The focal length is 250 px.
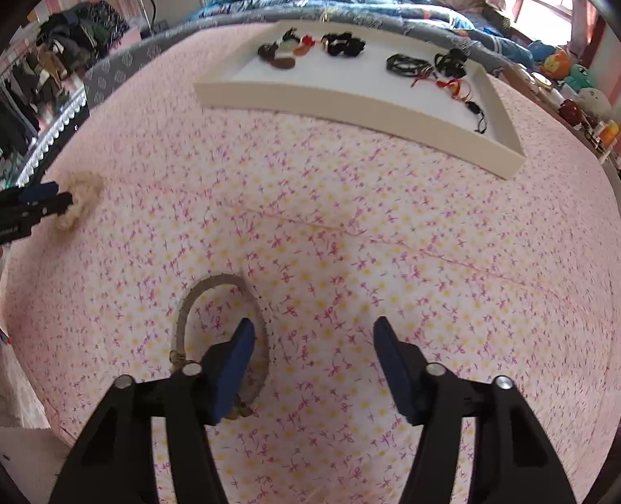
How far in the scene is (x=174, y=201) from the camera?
17.5 cm

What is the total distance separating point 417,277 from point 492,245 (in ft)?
0.250

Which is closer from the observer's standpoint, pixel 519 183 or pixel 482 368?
pixel 482 368

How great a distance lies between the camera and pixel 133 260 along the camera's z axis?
6.15 inches

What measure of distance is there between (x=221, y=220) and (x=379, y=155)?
0.132m

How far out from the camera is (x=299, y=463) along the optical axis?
0.106 meters

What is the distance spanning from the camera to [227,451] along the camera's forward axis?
0.355 feet

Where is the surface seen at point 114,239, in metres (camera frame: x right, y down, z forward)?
(-0.167, -0.011, 0.164)

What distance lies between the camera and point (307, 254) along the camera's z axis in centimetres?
15.6

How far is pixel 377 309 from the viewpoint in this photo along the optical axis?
0.465ft

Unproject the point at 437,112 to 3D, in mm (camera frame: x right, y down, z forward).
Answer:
(136, -151, 213)

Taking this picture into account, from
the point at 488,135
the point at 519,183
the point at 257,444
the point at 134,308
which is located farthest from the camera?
the point at 488,135

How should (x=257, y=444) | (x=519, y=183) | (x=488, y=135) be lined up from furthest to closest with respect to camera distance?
(x=488, y=135) > (x=519, y=183) > (x=257, y=444)

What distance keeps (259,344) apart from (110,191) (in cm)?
21.2

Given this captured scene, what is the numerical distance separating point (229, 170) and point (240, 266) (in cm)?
8.2

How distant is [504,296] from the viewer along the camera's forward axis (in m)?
0.140

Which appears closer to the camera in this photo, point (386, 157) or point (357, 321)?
point (357, 321)

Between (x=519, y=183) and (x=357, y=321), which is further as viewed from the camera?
(x=519, y=183)

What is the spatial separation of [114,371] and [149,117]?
0.279m

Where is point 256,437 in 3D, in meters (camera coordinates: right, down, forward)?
(-0.032, 0.108, 0.113)

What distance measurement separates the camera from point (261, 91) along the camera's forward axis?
188 millimetres

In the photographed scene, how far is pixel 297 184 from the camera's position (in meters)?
0.176

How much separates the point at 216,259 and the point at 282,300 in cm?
5.2
